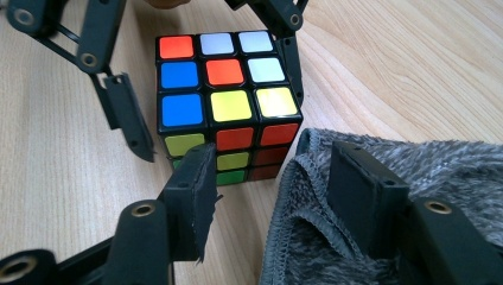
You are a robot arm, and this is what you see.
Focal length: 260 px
From one end to the other, the scrambled puzzle cube is roughly 2.9 in.
The scrambled puzzle cube has a width of 1.9 in.
From the viewpoint of this photo, the scrambled puzzle cube is 3.4 in away.
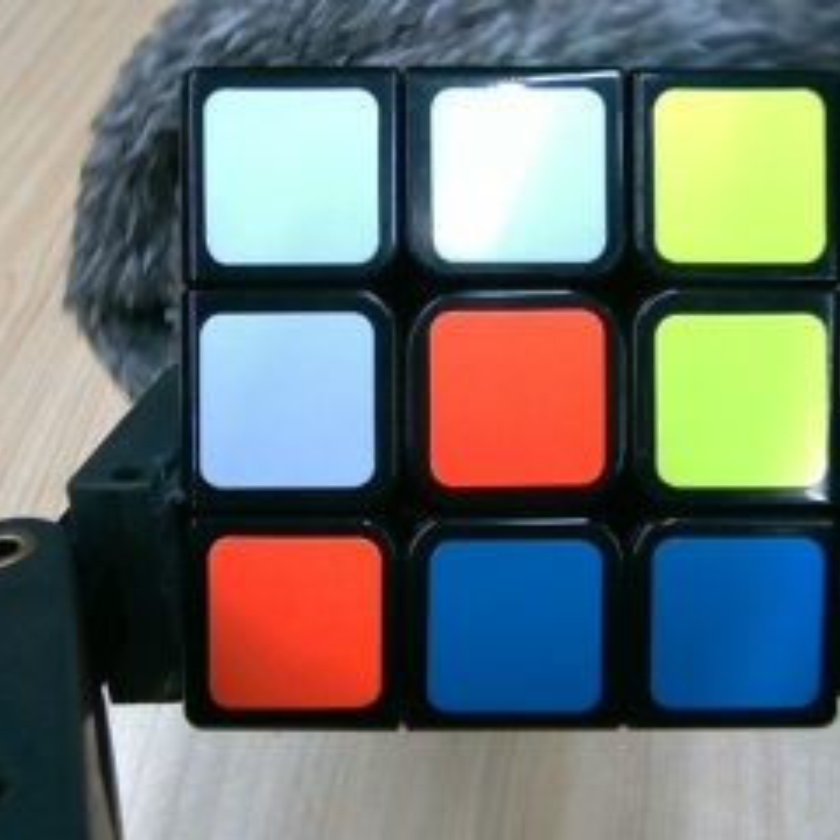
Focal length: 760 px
The multicoloured plastic puzzle cube has a width of 2.5 in.
From the viewpoint of this photo, the multicoloured plastic puzzle cube is 2.9 in away.
